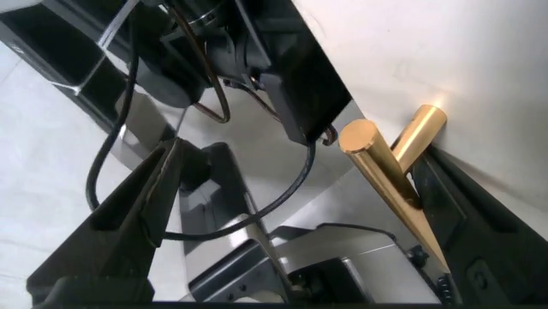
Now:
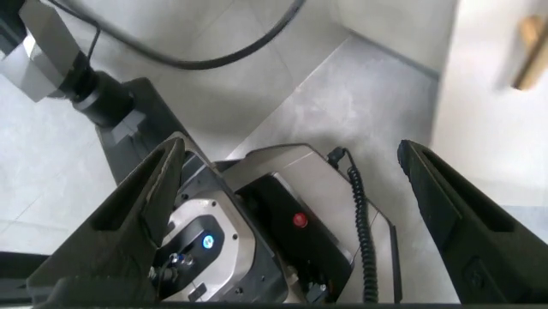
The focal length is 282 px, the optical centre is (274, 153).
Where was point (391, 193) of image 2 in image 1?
out of view
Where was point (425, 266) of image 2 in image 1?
out of view
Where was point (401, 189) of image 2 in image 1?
out of view
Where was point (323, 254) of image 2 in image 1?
out of view
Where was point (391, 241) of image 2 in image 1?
out of view
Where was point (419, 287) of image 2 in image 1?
out of view
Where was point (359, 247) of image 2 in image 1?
out of view
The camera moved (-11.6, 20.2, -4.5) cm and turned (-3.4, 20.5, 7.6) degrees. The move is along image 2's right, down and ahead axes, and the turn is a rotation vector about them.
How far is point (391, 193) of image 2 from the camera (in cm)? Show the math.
Same point in image 1: out of view, so can't triangulate
Depth by eye ~ 72.6 cm
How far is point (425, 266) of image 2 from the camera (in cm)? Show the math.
Same point in image 1: out of view, so can't triangulate
Depth by eye ~ 64.0 cm
